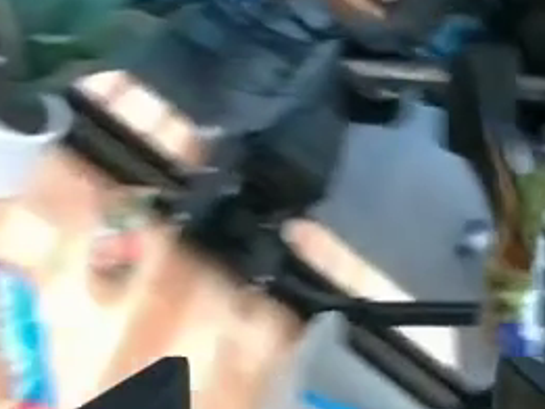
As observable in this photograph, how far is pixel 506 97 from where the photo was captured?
286 mm

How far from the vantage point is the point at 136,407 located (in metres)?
0.082

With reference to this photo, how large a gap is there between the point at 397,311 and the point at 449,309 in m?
0.055

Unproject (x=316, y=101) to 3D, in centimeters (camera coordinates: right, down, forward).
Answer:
(4.3, -10.0, 67.6)

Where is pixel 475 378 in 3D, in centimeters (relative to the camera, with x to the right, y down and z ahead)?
(25.6, 22.0, 83.1)

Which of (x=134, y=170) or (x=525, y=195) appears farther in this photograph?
(x=134, y=170)

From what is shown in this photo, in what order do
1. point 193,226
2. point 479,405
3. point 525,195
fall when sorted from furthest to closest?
point 479,405 > point 193,226 > point 525,195

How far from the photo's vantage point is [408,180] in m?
3.555

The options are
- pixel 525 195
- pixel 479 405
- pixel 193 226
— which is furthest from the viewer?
pixel 479 405

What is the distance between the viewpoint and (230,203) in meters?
0.717

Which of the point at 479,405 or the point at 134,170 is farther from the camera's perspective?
the point at 479,405

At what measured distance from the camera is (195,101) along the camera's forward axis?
256.7 cm

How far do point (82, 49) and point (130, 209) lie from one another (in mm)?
203

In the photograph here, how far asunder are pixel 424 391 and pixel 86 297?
16.19 inches

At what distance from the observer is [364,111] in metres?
0.353

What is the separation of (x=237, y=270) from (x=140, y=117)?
0.730 feet

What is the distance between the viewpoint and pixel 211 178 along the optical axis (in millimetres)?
766

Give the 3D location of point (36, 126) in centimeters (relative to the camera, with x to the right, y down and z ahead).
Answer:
(-19.2, -6.3, 56.5)

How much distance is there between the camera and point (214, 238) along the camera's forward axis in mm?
711

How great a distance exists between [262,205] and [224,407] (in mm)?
217

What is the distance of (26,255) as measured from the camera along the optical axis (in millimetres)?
560

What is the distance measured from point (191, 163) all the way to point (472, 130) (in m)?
0.529
